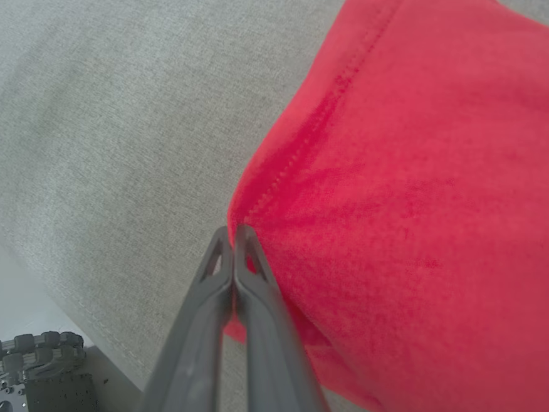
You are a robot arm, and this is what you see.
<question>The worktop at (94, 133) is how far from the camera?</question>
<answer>Roughly 19.2 cm.</answer>
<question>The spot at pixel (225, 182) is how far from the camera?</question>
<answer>Roughly 16.6 cm.</answer>
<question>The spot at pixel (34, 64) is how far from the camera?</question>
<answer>Roughly 22.6 cm.</answer>
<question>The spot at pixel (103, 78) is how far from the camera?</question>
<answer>Roughly 20.5 cm.</answer>
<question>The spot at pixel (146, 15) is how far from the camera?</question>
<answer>Roughly 21.8 cm.</answer>
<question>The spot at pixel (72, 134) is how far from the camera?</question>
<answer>Roughly 19.7 cm.</answer>
